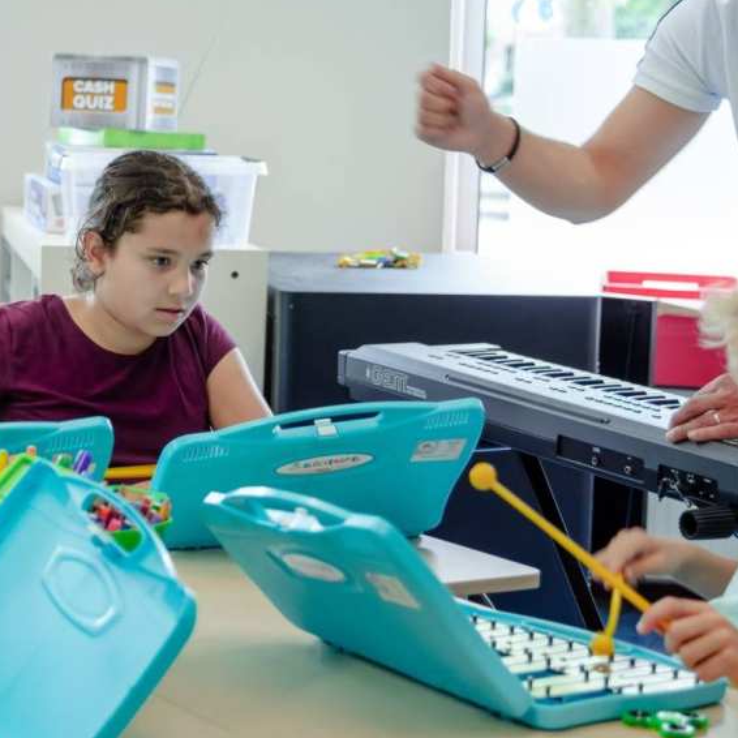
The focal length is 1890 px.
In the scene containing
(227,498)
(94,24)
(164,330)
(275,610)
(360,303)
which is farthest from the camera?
(94,24)

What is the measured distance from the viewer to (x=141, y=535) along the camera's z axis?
128cm

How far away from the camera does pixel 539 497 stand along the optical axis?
267 centimetres

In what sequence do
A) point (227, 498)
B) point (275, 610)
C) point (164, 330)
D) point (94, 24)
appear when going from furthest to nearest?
point (94, 24), point (164, 330), point (275, 610), point (227, 498)

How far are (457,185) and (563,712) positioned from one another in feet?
10.1

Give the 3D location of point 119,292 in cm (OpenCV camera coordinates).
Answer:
(-32, -10, 237)

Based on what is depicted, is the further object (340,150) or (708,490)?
(340,150)

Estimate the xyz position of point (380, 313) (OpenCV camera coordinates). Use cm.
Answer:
(2, -10, 328)

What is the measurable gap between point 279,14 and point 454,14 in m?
0.43

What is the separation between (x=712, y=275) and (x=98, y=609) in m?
2.95

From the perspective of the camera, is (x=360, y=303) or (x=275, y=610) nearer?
(x=275, y=610)

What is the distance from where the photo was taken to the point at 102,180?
8.09 feet

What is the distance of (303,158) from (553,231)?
654mm

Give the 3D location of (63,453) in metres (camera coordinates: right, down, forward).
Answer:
(-0.30, 0.08, 1.84)

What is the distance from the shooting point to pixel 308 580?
150 centimetres

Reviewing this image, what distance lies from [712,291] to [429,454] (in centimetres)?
34

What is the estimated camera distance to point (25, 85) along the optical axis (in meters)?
4.09

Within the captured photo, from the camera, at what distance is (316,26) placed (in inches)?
165

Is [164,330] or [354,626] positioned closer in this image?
[354,626]

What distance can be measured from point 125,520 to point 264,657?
0.77ft

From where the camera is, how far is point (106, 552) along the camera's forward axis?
1.28 metres

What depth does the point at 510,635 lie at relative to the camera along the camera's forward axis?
1554mm

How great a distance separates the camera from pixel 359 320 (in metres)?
3.27
